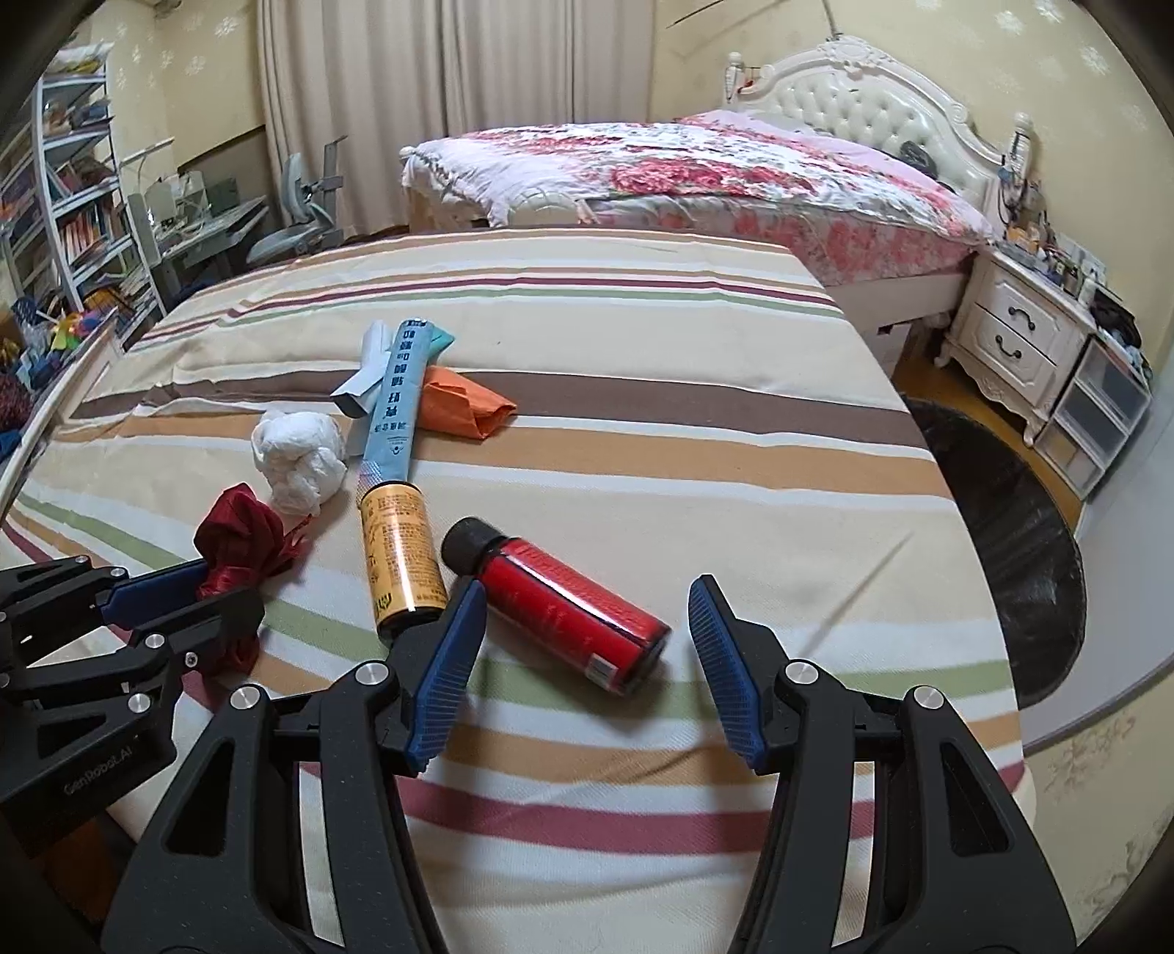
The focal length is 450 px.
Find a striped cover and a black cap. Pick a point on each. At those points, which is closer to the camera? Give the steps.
Striped cover: pixel (706, 419), depth ≈ 19.2 cm
Black cap: pixel (467, 541), depth ≈ 13.0 cm
Depths: 13.0 < 19.2
Closer: black cap
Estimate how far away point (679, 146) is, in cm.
89.6
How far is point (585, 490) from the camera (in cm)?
16.7
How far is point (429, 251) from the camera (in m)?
0.37
